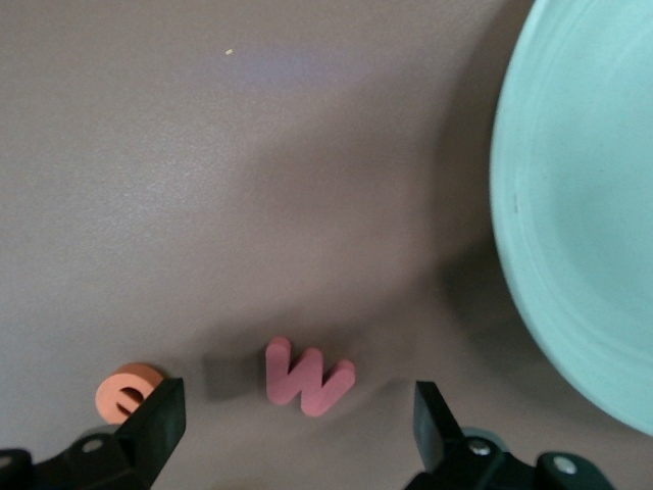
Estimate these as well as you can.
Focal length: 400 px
Compute the lateral displacement of the blue plate near column 572, row 183 from the center of the fingertips. Measure in meters.

Right 0.094 m

What is the distance between the camera and the blue plate near column 572, row 183? Measure in meters.

0.134 m

